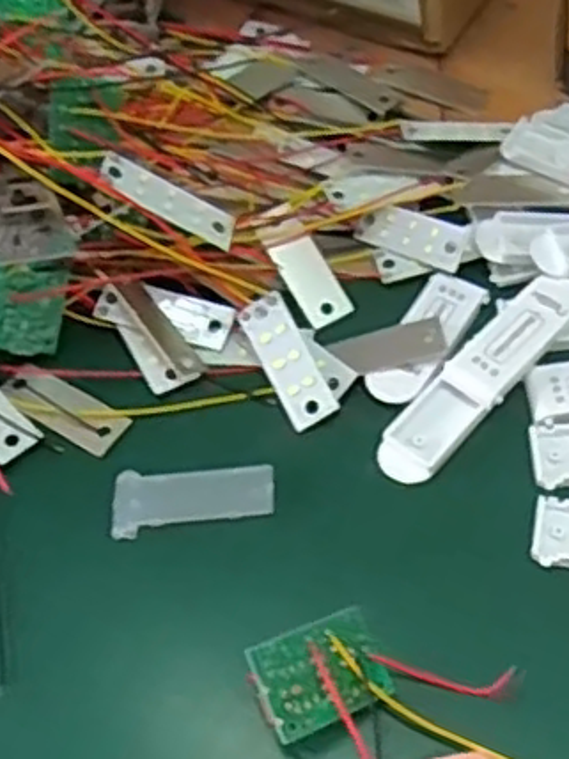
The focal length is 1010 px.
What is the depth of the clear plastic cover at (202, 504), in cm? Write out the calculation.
Edges: (111, 505), (274, 498)
True span: about 5.1 cm
Span in pixels = sqrt((274 - 111)^2 + (505 - 498)^2) = 163 px
Depth = focal length * true span / span in pixels = 1010 * 5.1 / 163 = 31.6 cm
